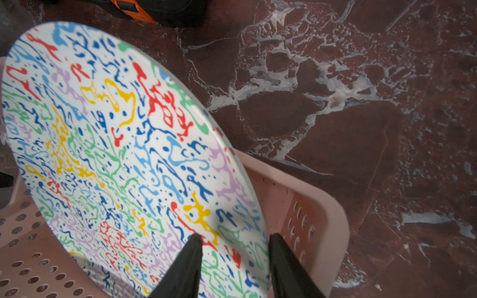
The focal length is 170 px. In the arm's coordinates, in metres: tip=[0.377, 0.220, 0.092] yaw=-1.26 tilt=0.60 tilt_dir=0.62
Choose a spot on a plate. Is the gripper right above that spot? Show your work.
Plate: at (133, 171)
Where the gripper would land: (235, 241)
Error right in the picture ≈ -0.069 m
Error up in the picture ≈ 0.036 m
Picture right, in the arm's axes = (cos(yaw), sin(yaw)) = (cos(-1.26), sin(-1.26)) = (0.306, -0.952)
Picture up, in the arm's axes = (-sin(yaw), cos(yaw)) = (0.952, 0.306)
Move = error right × picture right + error up × picture up = -0.069 × (0.306, -0.952) + 0.036 × (0.952, 0.306) = (0.013, 0.077) m
New position = tip + move = (0.377, 0.220) + (0.013, 0.077) = (0.390, 0.297) m
Length of the move = √(0.013² + 0.077²) = 0.078 m
Lined up (within 0.02 m)? 0.078 ≥ 0.02, so no
